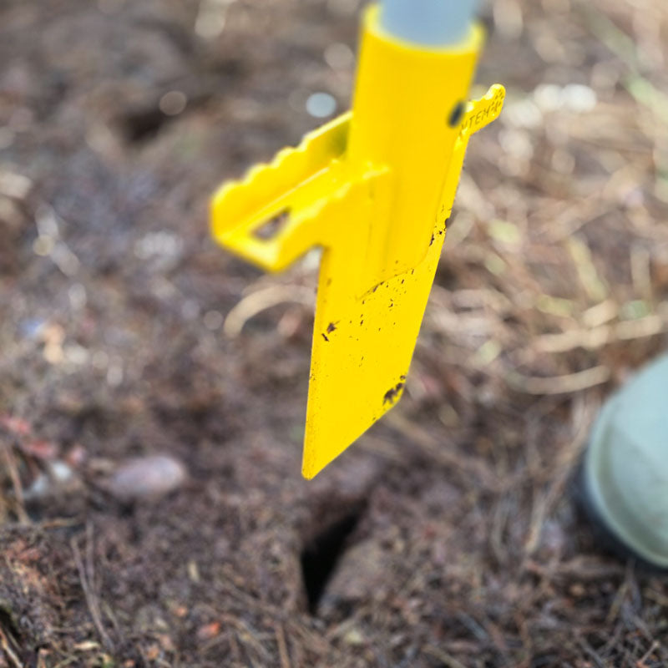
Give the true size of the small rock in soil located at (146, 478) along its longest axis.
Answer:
47 mm
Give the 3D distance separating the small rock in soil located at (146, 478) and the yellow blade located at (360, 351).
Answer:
197 mm
